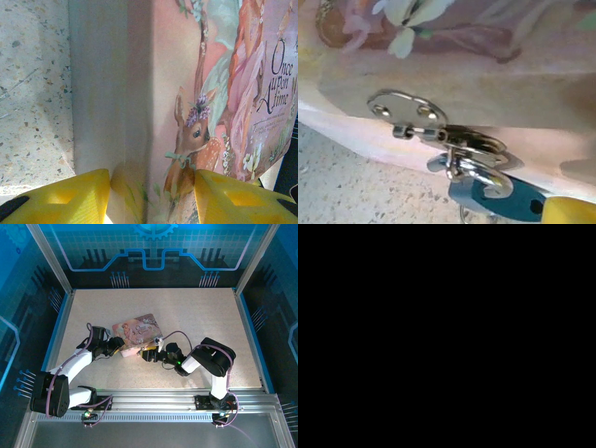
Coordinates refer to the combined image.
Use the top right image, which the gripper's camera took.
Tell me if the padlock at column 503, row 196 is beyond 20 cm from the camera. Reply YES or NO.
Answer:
NO.
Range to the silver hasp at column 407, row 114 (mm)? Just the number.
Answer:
94
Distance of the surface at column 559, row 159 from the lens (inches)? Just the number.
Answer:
3.7
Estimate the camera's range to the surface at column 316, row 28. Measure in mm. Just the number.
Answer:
119
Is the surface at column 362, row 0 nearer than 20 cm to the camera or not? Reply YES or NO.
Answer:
YES.
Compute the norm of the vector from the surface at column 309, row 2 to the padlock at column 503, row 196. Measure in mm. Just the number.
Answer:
90
